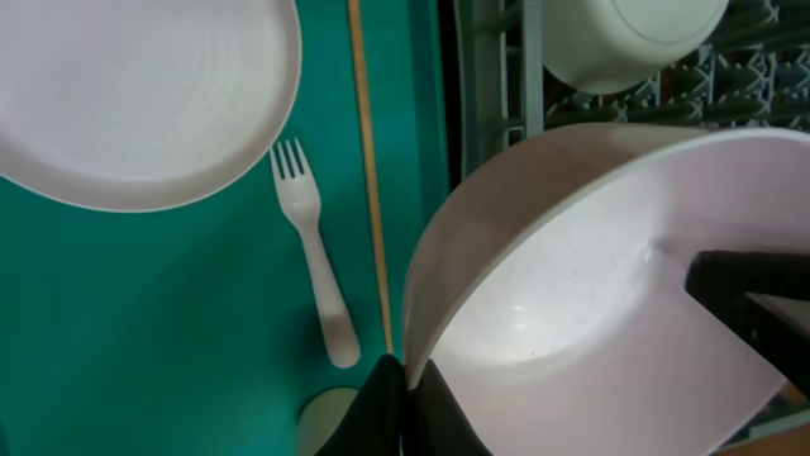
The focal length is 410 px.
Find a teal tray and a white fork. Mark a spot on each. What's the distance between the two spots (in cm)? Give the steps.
Teal tray: pixel (165, 361), depth ≈ 26.1 cm
White fork: pixel (296, 189), depth ≈ 26.0 cm
Gap in the image plane ≈ 13.9 cm
Depth gap = 26.1 - 26.0 = 0.1 cm
Distance = √(gap in the image plane² + depth gap²) = √(13.9² + 0.1²) = 13.9 cm
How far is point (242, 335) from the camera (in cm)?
27.1
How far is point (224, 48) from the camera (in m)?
0.24
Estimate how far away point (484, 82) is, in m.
0.23
